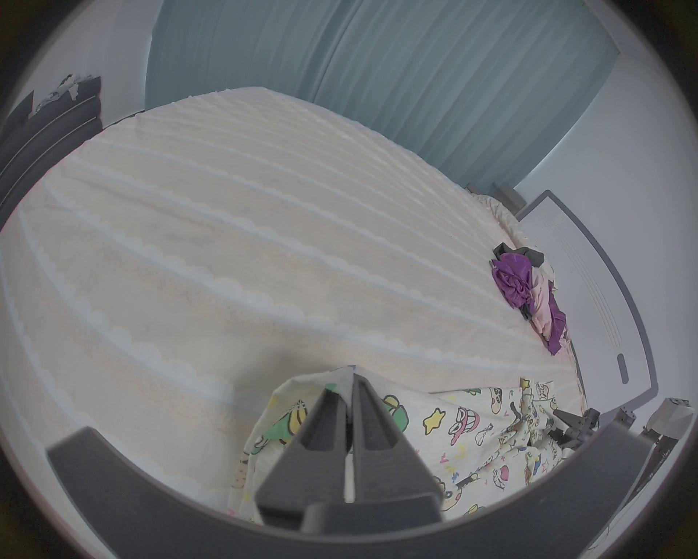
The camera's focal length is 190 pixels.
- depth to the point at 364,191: 349 mm
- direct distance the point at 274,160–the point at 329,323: 297 mm
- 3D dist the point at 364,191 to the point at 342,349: 302 mm
